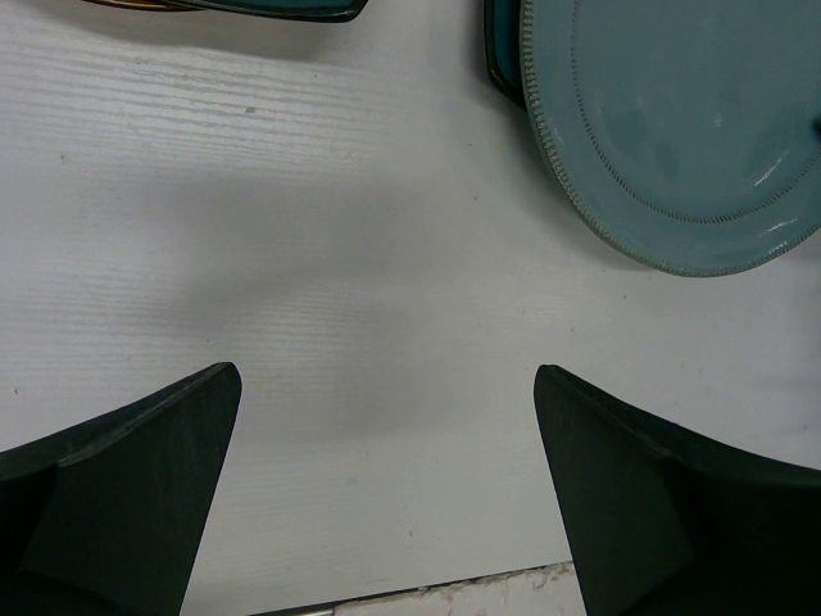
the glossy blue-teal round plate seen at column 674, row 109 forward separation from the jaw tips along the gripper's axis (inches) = 6
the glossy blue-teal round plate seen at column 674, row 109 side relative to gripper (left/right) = right
